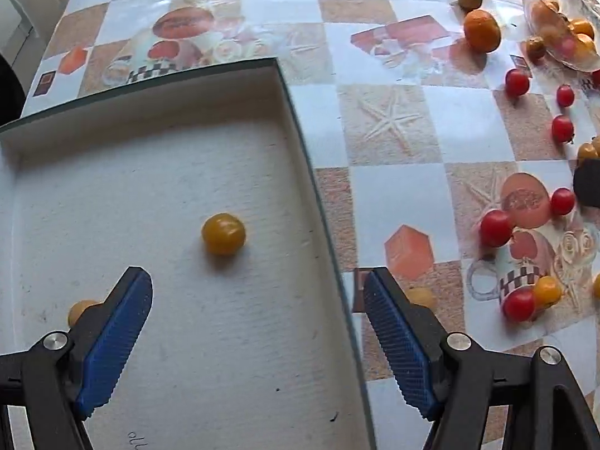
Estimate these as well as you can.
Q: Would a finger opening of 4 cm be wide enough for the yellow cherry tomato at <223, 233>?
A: Yep.
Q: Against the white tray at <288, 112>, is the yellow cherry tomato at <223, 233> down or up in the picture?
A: down
